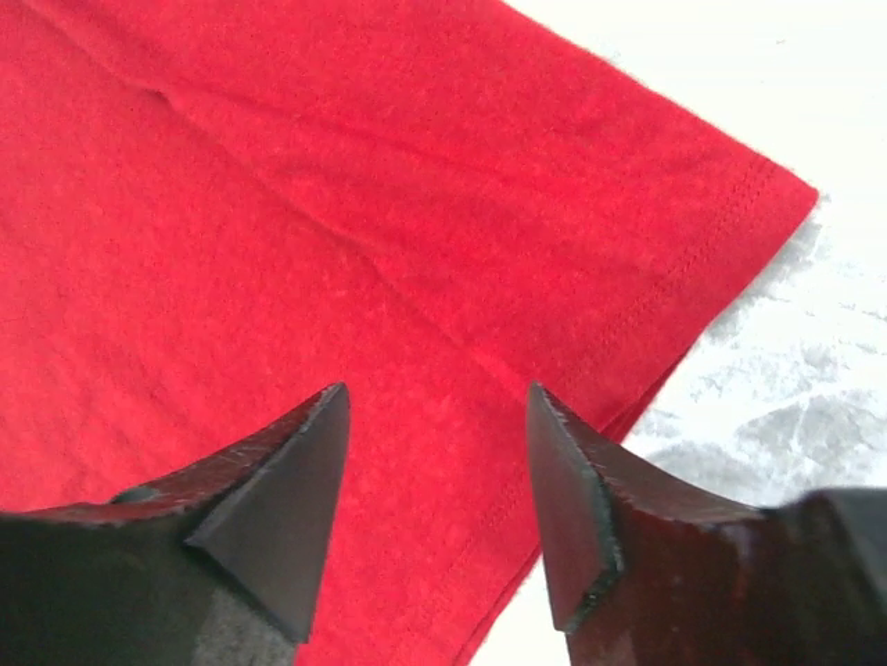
Input: How far in front of the end effector tip, along its axis, is the red cloth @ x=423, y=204? Reply in plain English.
Output: 0.090 meters.
Input: My fingers vs the red cloth: how far apart, left to right? Reply in plain English.
Output: 0.007 meters left or so.
